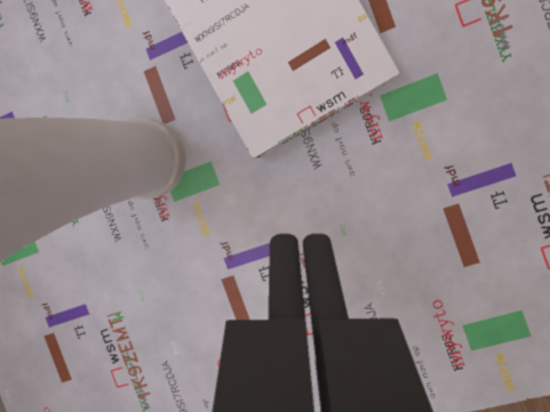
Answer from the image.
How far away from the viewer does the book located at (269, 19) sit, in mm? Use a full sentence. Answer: Measured from the camera, the book located at (269, 19) is 321mm away.
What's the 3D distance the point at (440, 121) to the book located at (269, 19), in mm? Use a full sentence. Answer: The distance of the point at (440, 121) from the book located at (269, 19) is about 196mm.
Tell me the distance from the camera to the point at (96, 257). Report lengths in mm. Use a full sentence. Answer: Measured from the camera, the point at (96, 257) is 427mm away.
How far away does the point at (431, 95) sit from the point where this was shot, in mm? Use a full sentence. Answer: Seen from the camera, the point at (431, 95) lies at a depth of 331mm.
